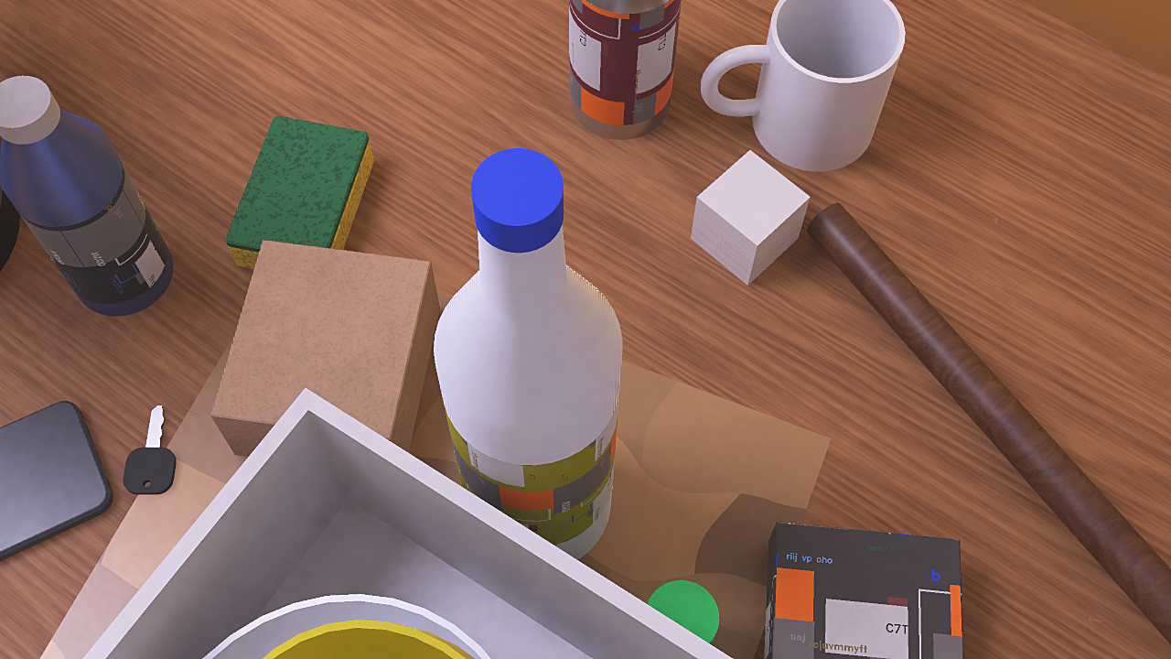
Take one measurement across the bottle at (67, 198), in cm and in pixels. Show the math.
Actual size ≈ 5.6 cm
Endpoints: (28, 226), (121, 162)
Apparent size = sqrt((121 - 28)^2 + (226 - 162)^2) = 113 px
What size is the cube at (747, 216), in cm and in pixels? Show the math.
Actual size ≈ 6.0 cm
Endpoints: (714, 258), (781, 176)
Apparent size = sqrt((781 - 714)^2 + (258 - 176)^2) = 106 px
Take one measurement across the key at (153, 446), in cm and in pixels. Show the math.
Actual size ≈ 5.0 cm
Endpoints: (145, 495), (160, 405)
Apparent size = sqrt((160 - 145)^2 + (495 - 405)^2) = 91 px
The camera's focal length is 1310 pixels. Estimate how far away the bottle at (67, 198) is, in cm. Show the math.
Distance = focal length * actual size / apparent size = 1310 * 5.6 / 113 = 64.9 cm
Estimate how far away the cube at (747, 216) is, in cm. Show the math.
Distance = focal length * actual size / apparent size = 1310 * 6.0 / 106 = 74.2 cm
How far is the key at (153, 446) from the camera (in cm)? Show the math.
Distance = focal length * actual size / apparent size = 1310 * 5.0 / 91 = 72.0 cm
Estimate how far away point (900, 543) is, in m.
0.652
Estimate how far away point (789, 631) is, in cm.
63.2
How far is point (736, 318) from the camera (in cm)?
74.5
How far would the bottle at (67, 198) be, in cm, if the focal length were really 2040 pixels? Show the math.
Distance = focal length * actual size / apparent size = 2040 * 5.6 / 113 = 101.1 cm
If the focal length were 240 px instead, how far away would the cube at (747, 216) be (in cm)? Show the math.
Distance = focal length * actual size / apparent size = 240 * 6.0 / 106 = 13.6 cm
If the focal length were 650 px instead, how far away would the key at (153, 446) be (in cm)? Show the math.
Distance = focal length * actual size / apparent size = 650 * 5.0 / 91 = 35.7 cm
